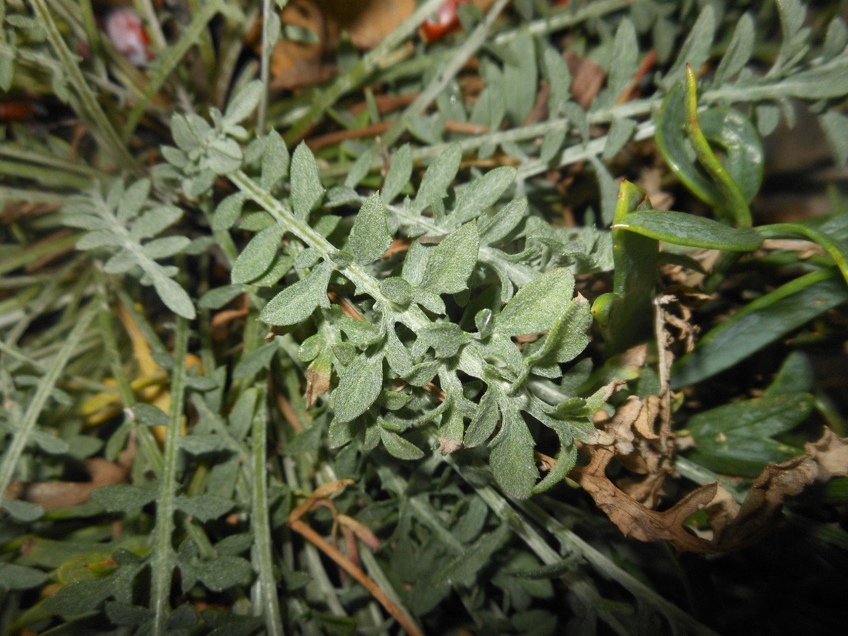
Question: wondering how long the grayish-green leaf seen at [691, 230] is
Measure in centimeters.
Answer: 2.3cm.

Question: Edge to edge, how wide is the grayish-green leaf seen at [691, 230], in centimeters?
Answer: 0.5cm.

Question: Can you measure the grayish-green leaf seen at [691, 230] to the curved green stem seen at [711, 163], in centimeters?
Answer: 1.9cm.

